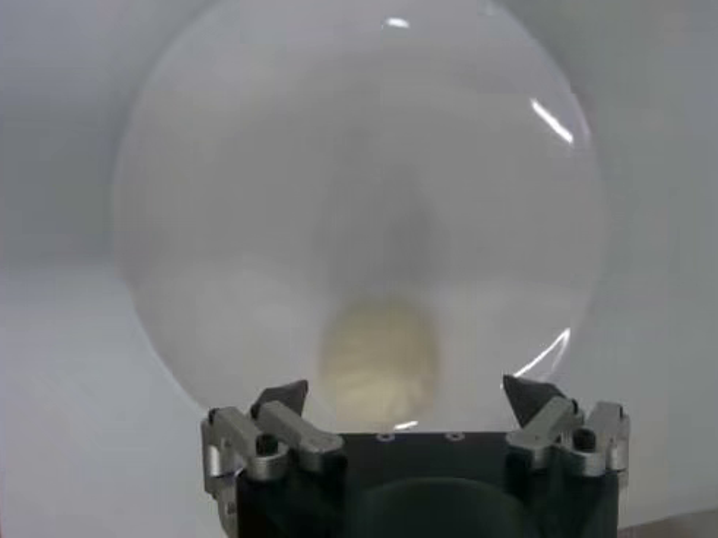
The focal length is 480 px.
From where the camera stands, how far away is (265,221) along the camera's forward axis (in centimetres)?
30.4

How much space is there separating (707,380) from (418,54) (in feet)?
1.190

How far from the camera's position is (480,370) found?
0.339 metres

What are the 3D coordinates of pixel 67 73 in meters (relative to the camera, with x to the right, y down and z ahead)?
(-0.163, -0.110, 0.281)

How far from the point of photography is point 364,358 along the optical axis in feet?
1.061

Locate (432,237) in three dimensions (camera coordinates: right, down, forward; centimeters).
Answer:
(5.0, -2.1, 32.7)

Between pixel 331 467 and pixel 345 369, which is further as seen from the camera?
pixel 345 369

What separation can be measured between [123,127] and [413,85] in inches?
7.00

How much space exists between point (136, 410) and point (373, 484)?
8.45 inches

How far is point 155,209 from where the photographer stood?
0.920 ft

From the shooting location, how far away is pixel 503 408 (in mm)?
340

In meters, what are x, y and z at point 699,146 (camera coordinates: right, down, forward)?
(0.276, -0.099, 0.374)

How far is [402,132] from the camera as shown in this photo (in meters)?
0.317

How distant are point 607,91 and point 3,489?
1.569 feet

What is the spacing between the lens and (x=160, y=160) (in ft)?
0.906

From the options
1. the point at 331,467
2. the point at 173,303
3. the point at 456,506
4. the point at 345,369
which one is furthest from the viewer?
the point at 345,369

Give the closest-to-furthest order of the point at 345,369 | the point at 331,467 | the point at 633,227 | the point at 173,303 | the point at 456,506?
the point at 456,506 → the point at 331,467 → the point at 173,303 → the point at 345,369 → the point at 633,227

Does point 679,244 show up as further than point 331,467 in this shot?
Yes

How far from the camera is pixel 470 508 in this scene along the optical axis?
0.414 ft

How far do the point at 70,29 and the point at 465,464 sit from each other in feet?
1.000

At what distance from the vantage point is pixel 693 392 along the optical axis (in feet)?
1.292

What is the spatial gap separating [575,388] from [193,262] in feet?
0.968

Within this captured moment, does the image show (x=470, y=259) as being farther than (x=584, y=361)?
No
